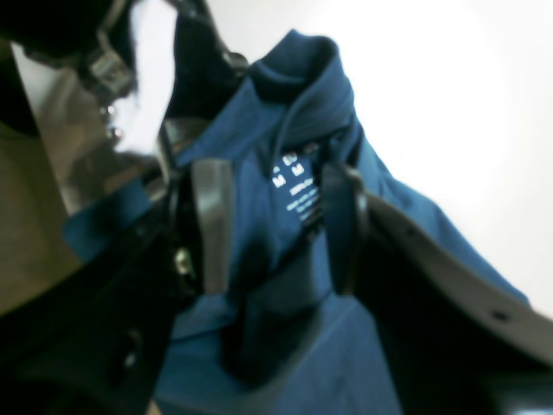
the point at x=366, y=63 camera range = 199 mm
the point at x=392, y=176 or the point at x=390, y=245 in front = the point at x=390, y=245
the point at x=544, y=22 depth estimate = 204 mm
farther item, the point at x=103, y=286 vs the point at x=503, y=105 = the point at x=503, y=105
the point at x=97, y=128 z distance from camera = 200 mm
